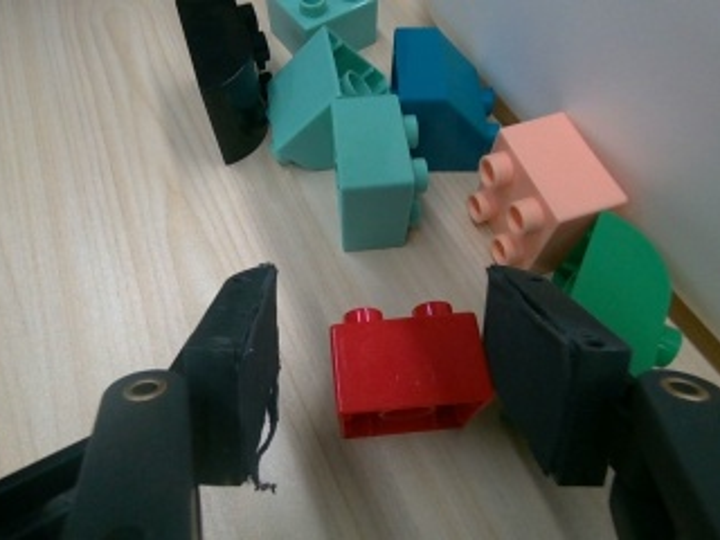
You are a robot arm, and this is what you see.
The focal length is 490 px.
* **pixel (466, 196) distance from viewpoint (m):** 0.160
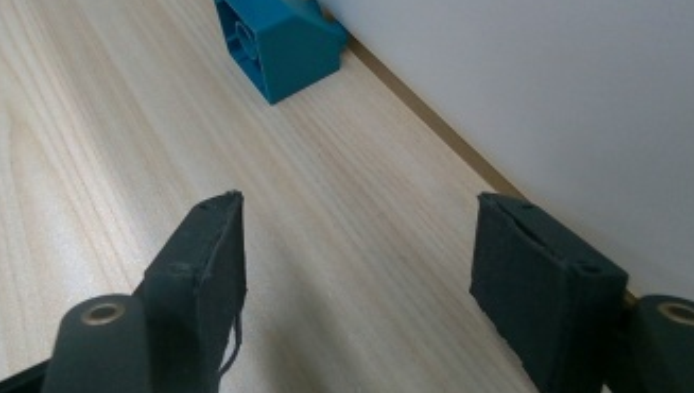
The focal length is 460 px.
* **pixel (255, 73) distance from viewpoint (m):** 0.158
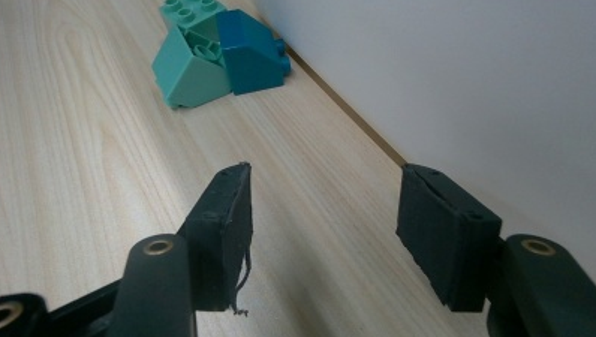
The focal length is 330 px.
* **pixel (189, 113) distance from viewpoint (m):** 0.178
